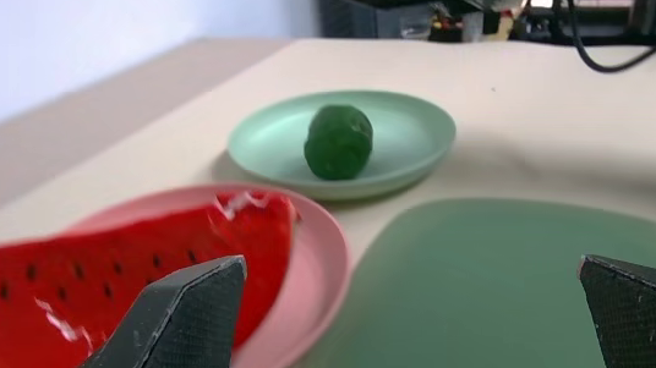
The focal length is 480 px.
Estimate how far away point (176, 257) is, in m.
0.237
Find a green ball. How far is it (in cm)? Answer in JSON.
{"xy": [339, 143], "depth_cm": 36.7}
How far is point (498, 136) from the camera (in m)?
0.418
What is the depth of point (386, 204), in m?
0.342
